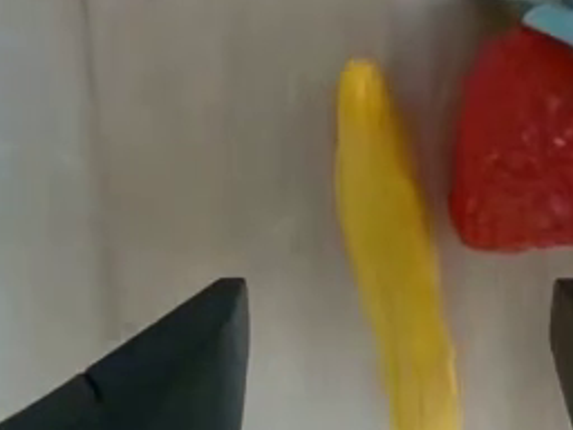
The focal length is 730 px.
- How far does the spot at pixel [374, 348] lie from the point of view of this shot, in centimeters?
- Approximately 12.4 cm.
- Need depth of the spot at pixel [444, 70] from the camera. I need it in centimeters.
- Around 11.3 cm.
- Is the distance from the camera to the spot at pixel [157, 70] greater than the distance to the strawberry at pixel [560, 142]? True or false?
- True.
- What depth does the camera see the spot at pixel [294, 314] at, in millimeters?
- I'd say 123 mm.
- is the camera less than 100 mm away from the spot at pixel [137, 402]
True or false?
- True.
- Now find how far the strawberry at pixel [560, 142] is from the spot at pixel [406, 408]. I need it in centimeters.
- approx 5.1 cm
